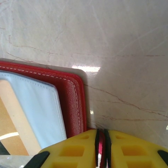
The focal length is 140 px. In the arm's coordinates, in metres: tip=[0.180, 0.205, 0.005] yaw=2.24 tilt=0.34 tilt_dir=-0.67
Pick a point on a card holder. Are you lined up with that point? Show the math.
Card holder: pixel (73, 105)
Spot straight below the gripper: (102, 136)
Offset right in the image ≈ -0.016 m
Offset up in the image ≈ 0.027 m
Image right, in the arm's axes = (cos(yaw), sin(yaw)) = (cos(2.24), sin(2.24)) = (-0.620, 0.784)
Image up, in the arm's axes = (-sin(yaw), cos(yaw)) = (-0.784, -0.620)
Move = offset right × image right + offset up × image up = -0.016 × (-0.620, 0.784) + 0.027 × (-0.784, -0.620) = (-0.011, -0.029) m
New position = tip + move = (0.180, 0.205) + (-0.011, -0.029) = (0.169, 0.176) m
Distance to move = √((-0.011)² + (-0.029)²) = 0.031 m
Lined up (within 0.02 m)? 0.031 ≥ 0.02, so no
